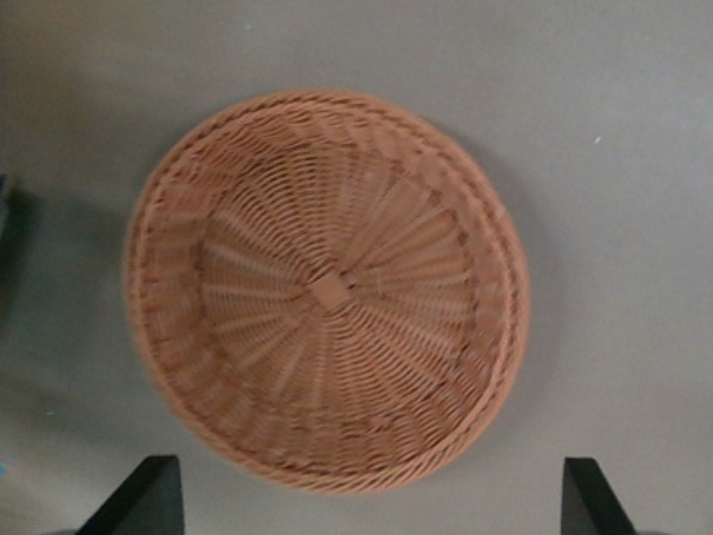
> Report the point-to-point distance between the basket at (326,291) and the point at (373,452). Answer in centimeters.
approximately 12.7 cm
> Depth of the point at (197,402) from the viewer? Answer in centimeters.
approximately 51.4 cm
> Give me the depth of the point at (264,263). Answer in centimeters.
approximately 50.9 cm
